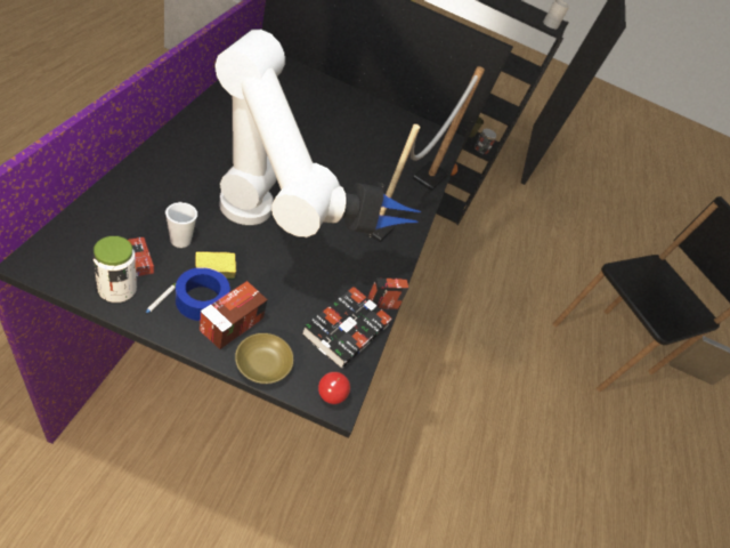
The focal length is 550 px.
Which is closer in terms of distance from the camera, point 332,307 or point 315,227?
point 315,227

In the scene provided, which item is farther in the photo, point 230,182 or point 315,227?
point 230,182

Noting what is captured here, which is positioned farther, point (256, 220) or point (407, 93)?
point (407, 93)

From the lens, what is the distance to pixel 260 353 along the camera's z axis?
1206 mm

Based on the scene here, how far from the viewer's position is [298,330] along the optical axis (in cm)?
127.6

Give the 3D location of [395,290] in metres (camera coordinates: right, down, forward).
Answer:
(0.074, 0.040, 1.332)

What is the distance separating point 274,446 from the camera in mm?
2009

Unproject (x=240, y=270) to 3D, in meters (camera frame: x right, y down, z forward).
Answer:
(-0.305, -0.010, 1.342)

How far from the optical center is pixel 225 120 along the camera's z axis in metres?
1.692

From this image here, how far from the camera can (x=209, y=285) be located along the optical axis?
4.187ft

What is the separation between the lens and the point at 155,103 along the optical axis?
1.506 metres

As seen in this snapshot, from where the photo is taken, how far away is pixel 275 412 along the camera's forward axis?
209.4 centimetres

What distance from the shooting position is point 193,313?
1.201 m

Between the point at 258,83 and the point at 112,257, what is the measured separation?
460 millimetres

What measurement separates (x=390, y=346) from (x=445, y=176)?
36.14 inches

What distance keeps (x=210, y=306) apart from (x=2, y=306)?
50.3 cm

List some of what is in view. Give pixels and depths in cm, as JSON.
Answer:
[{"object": "jar", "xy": [114, 268], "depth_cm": 110.9}, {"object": "bowl", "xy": [264, 357], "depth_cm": 120.1}, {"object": "box", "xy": [388, 292], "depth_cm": 133.5}]

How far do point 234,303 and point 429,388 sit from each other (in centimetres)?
135.9
